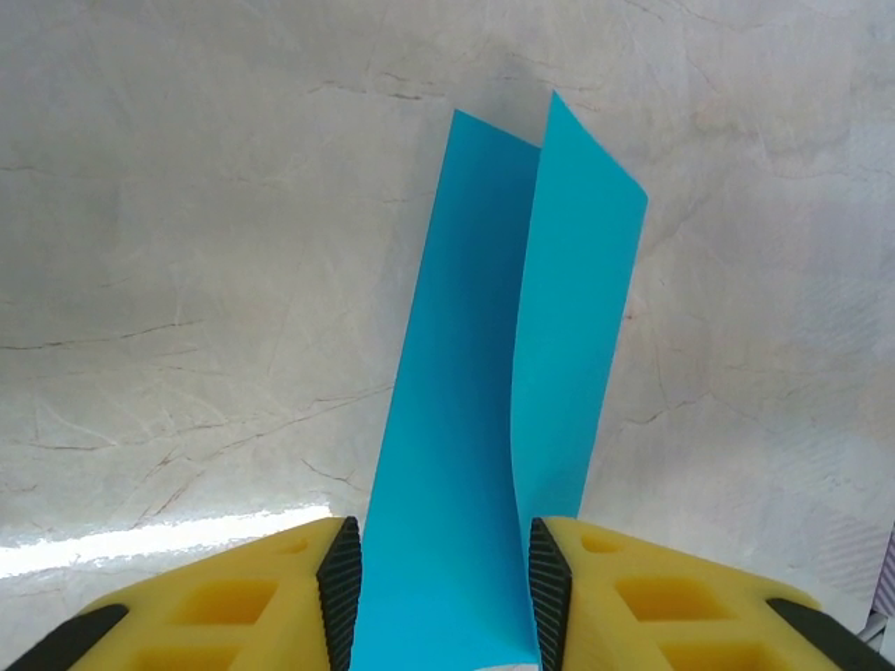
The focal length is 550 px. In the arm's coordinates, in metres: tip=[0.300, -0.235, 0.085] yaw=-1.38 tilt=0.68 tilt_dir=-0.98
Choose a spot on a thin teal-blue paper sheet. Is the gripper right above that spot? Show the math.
Thin teal-blue paper sheet: at (529, 252)
Going straight down, the gripper lands at: (290, 429)
Offset right in the image: about 0.083 m
Offset up in the image: about 0.044 m
Image right, in the arm's axes = (cos(yaw), sin(yaw)) = (cos(-1.38), sin(-1.38)) = (0.190, -0.982)
Image up, in the arm's axes = (-sin(yaw), cos(yaw)) = (0.982, 0.190)
Move = offset right * image right + offset up * image up = 0.083 * (0.190, -0.982) + 0.044 * (0.982, 0.190) = (0.059, -0.073) m
Goal = tip + move = (0.300, -0.235) + (0.059, -0.073) = (0.359, -0.308) m
Length of the move = sqrt(0.059^2 + (-0.073)^2) = 0.094 m
Lined up (within 0.02 m)? 0.094 >= 0.02, so no
